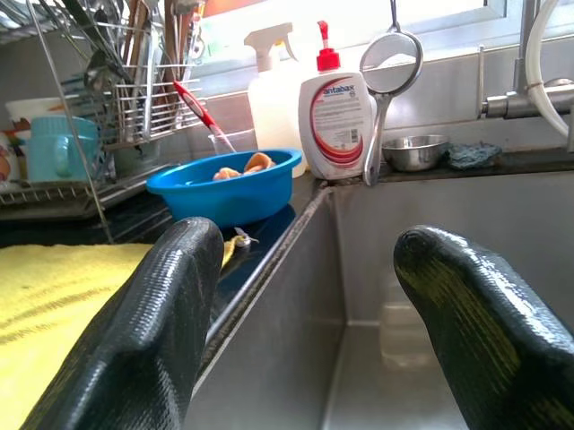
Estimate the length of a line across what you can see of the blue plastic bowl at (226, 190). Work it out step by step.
Physical span: about 12.6 cm
Edges: (166, 203), (292, 177)
Span in pixels = sqrt((292 - 166)^2 + (203 - 177)^2) = 129 px
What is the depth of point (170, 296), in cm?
6.3
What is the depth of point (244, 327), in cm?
21.8
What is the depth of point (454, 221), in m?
0.44
